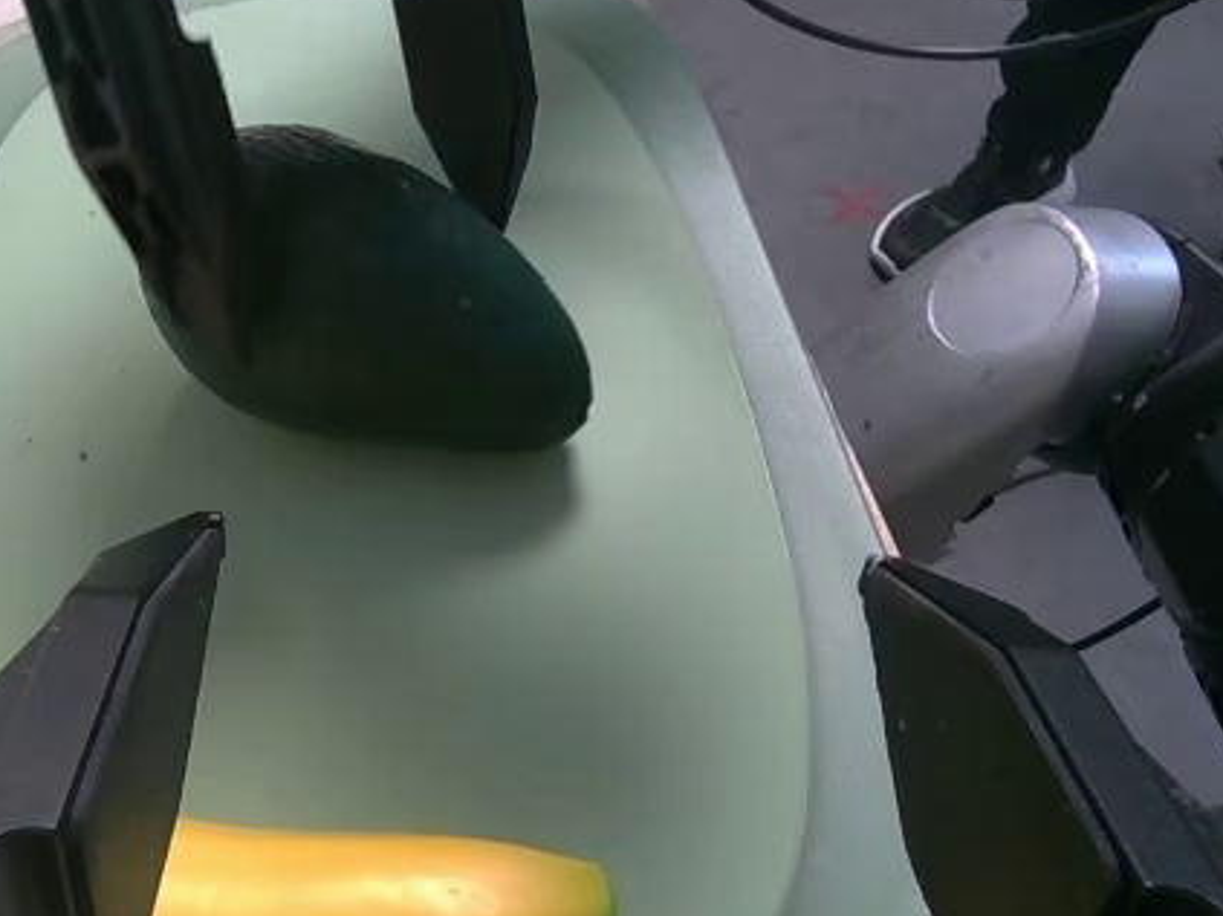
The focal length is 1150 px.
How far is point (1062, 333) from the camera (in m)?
0.46
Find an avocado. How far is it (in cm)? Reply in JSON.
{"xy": [400, 325], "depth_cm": 21.2}
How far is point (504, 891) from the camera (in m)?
0.16
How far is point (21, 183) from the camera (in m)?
0.31
